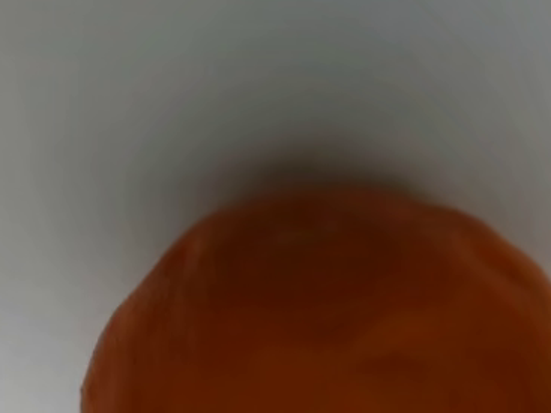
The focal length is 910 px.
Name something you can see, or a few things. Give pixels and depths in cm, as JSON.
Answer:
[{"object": "mandarin", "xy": [344, 401], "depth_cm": 10.5}]

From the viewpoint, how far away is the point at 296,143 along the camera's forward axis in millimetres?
147

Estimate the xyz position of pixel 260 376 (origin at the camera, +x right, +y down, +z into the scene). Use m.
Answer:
(-0.002, 0.020, 0.107)

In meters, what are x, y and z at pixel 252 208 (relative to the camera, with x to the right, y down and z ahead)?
(-0.003, 0.000, 0.132)

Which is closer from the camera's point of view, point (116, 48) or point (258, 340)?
point (258, 340)

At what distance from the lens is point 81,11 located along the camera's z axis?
0.143 meters

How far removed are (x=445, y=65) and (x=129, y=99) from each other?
0.050 meters

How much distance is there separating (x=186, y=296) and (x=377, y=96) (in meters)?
0.048

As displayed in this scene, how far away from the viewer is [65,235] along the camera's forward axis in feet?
0.503

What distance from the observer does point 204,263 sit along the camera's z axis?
0.120 meters

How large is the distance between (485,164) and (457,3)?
2.6cm

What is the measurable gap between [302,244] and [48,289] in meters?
0.058

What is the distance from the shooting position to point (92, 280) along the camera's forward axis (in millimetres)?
155

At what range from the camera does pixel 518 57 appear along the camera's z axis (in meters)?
0.141

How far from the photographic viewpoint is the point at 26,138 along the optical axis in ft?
0.489

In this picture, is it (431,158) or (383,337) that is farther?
(431,158)

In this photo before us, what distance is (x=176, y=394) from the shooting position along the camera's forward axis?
0.360ft
